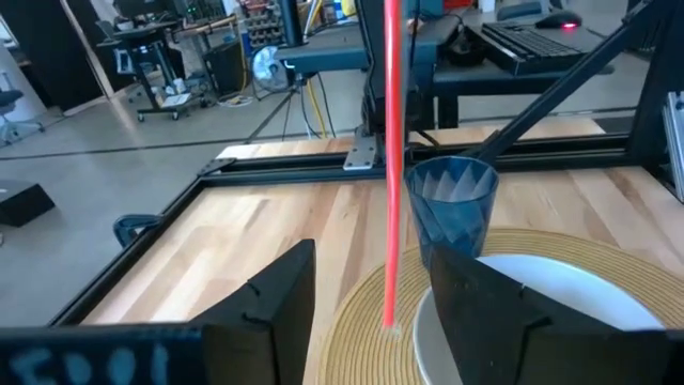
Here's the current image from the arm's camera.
How should I move, left or right, to get my gripper in line with the blue faceted cup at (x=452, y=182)?
[1] left [2] right
[2]
Along the line the hand is pointing, how far ahead of the fingertips does the blue faceted cup lie?
[1] 13.8 cm [2] 27.7 cm [3] 55.4 cm [4] 6.9 cm
[2]
